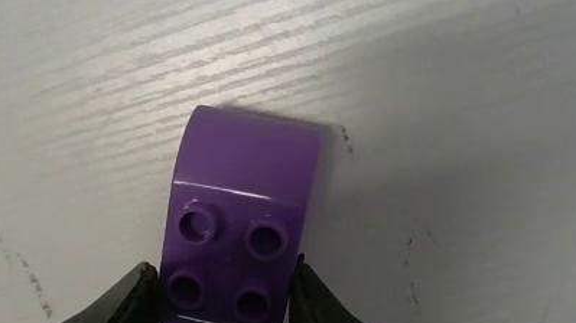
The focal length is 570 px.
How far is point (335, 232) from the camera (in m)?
0.155
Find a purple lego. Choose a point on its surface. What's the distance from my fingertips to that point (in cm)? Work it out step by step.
Where the fingertips would meet: pixel (224, 277), depth ≈ 14.9 cm
Purple lego: pixel (246, 163), depth ≈ 13.0 cm
Forward = object depth - fingertip depth = 13.0 - 14.9 = -1.9 cm
Right of the fingertips ≈ 0.6 cm
Down from the fingertips ≈ -2.8 cm
Distance = sqrt(forward^2 + right^2 + down^2) = sqrt((-1.9)^2 + 0.6^2 + (-2.8)^2) = 3.4 cm
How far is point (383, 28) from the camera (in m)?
0.140
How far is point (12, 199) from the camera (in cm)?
17.0
